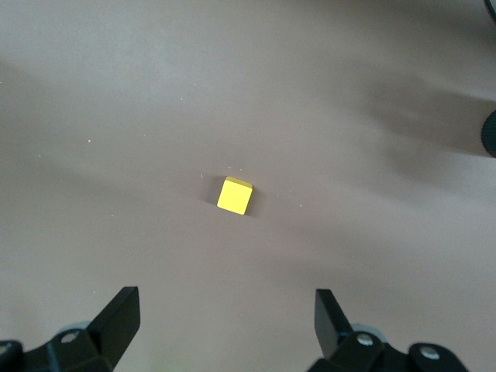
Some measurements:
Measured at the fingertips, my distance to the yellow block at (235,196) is 36 centimeters.
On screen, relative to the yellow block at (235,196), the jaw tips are lower.
